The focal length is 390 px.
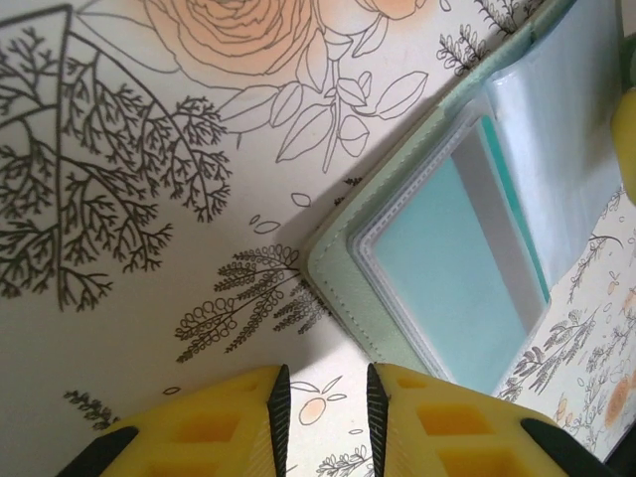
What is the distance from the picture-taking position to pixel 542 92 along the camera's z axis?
128mm

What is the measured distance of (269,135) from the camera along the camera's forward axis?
8.1 centimetres

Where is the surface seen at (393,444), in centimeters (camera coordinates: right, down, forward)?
(1.3, 3.7, 6.9)

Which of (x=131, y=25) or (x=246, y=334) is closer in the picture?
(x=131, y=25)

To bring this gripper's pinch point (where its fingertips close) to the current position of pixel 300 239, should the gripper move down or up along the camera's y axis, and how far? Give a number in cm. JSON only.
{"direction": "up", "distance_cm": 3.4}

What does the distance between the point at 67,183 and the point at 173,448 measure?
45 millimetres

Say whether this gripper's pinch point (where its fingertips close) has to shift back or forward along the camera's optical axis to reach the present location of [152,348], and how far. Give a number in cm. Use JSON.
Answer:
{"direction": "back", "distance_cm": 1.8}

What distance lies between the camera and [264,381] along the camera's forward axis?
80 millimetres

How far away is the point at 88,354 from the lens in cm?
6.9

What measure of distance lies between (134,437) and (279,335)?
0.039 m

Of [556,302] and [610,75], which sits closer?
[610,75]

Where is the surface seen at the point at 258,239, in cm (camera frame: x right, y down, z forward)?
(-1.4, 0.0, 8.5)

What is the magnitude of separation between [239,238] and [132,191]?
23mm

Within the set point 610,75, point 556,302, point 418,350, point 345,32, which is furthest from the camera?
point 556,302

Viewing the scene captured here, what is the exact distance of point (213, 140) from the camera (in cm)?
7.4

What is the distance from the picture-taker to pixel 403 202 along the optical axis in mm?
100

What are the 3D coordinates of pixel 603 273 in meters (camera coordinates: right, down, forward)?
(0.156, 0.019, 0.212)

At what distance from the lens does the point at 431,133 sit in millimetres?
103

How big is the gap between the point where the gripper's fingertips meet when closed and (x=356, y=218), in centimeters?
4.0

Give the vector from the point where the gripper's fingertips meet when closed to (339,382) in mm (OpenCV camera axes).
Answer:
(3, 6, 15)

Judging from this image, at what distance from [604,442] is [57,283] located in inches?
14.59

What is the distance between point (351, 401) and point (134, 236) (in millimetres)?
78

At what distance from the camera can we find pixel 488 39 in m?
0.114

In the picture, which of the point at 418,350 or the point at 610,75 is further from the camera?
the point at 610,75

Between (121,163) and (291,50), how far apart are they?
41mm

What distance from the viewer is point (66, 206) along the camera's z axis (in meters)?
0.063

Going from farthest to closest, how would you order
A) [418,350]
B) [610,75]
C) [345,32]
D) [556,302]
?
[556,302]
[610,75]
[418,350]
[345,32]
